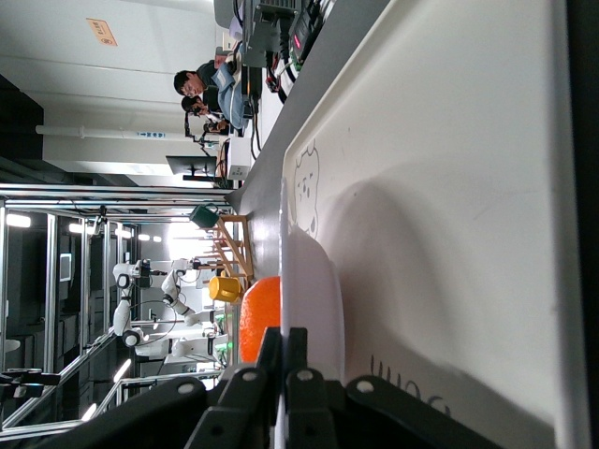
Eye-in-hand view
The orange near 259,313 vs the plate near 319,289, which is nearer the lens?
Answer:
the plate
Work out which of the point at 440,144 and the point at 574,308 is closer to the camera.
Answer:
the point at 574,308
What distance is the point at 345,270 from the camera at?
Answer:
0.262 m
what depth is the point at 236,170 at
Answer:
1.204 m
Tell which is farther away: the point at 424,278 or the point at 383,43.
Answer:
the point at 383,43
